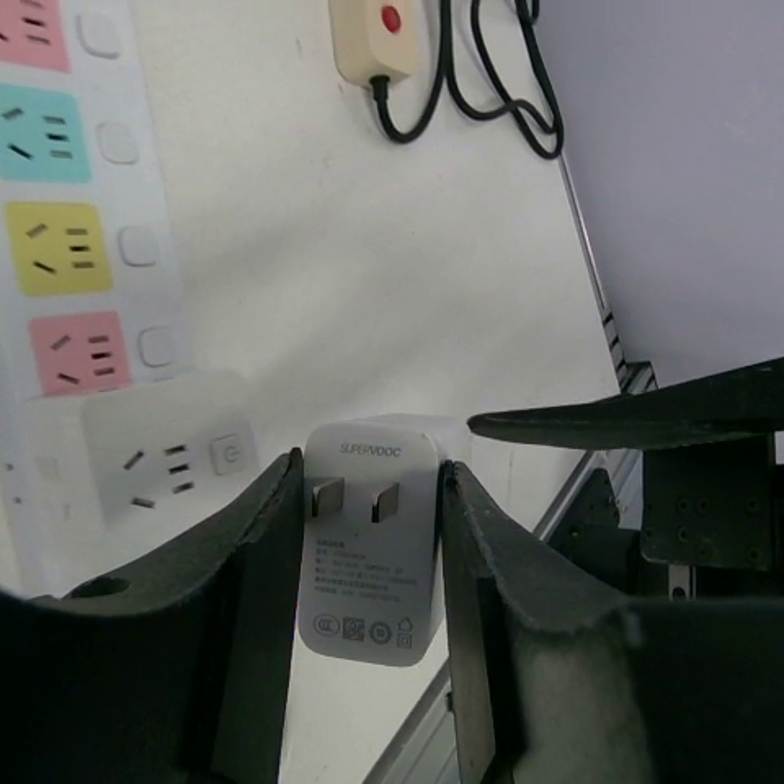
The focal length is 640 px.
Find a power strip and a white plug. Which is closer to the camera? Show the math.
Power strip: at (30, 97), depth ≈ 23.3 cm
White plug: at (134, 464), depth ≈ 19.8 cm
Comparison: 19.8 < 23.3
Answer: white plug
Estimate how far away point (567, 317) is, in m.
0.613
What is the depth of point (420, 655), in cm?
14.4
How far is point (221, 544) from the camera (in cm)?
9.2
